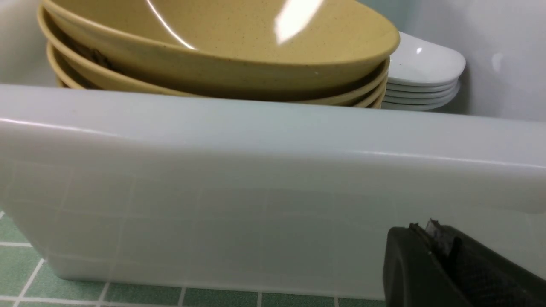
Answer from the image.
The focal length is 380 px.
Report the depth value at the spot at pixel (115,147). I need it in mm. -> 129 mm
Is the spot at pixel (365,176) or is the spot at pixel (211,245) the farther one from the camera? -> the spot at pixel (211,245)
What is the Euclidean distance between the spot at pixel (211,245) and the spot at pixel (103,61), in mm? -> 100 mm
distance from the spot at pixel (115,147) to the spot at pixel (365,176), in mm? -> 84 mm
From where this photo was taken, how far away is the spot at pixel (10,24), in mm? -> 214 mm
If you measured from the camera, would the spot at pixel (398,132) or the spot at pixel (103,61) be closer? -> the spot at pixel (398,132)
How far away does the spot at pixel (351,90) sit from the point where this was shot, in mm? -> 204 mm
I need the actual distance from the spot at pixel (351,90) to the spot at pixel (398,132), not the on-screen one. I need it in mm. -> 74 mm
